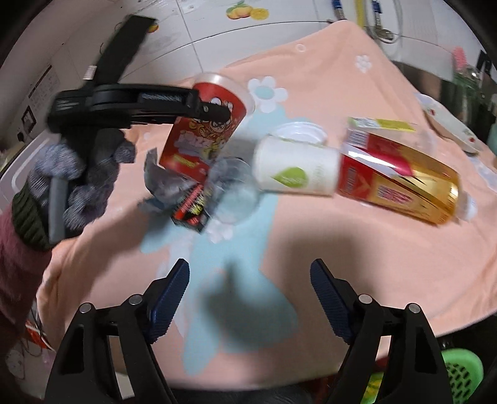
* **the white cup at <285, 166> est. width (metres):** 0.055
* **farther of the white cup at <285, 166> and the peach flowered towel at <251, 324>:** white cup
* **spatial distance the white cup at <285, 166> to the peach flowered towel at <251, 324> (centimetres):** 15.1
